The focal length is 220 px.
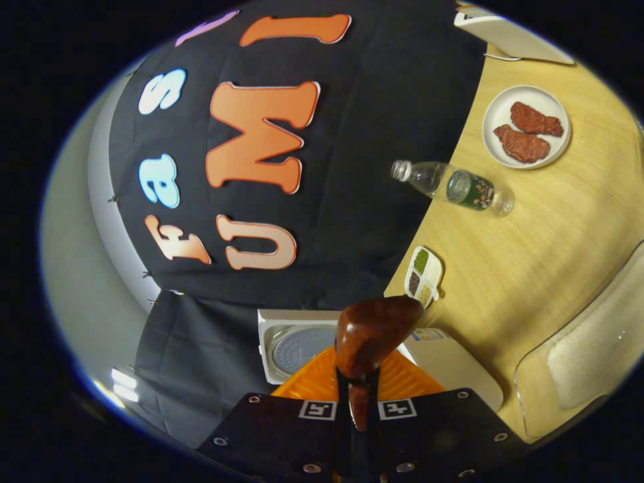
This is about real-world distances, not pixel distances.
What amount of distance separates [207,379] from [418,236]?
1.286 m

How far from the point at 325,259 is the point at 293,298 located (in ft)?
1.177

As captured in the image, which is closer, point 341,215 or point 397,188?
point 397,188

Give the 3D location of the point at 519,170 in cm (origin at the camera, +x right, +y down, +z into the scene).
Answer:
(33.1, -14.6, 23.4)

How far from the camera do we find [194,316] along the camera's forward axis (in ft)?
3.830

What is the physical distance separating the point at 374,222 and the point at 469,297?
413 millimetres

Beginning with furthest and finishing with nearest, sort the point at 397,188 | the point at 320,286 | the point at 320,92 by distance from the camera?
the point at 320,286 > the point at 397,188 > the point at 320,92

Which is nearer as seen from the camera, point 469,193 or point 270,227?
point 469,193

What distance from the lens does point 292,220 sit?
700mm

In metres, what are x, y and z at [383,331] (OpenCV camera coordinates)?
(0.022, 0.038, 0.071)

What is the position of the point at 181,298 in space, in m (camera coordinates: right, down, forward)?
(-1.028, 0.444, 1.257)

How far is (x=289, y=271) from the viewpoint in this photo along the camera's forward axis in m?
0.923

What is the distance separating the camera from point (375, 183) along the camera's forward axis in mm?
585

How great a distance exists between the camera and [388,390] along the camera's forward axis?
7.3 centimetres

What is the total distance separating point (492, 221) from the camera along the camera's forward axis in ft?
1.027

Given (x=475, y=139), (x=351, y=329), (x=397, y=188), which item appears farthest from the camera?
(x=397, y=188)

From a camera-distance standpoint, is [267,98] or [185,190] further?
[185,190]

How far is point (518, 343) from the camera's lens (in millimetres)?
188

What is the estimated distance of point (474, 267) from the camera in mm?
352

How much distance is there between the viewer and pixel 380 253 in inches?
31.13

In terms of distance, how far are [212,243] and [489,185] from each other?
90.0cm

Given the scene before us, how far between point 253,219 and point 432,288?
0.599 meters

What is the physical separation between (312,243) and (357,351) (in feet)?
2.287
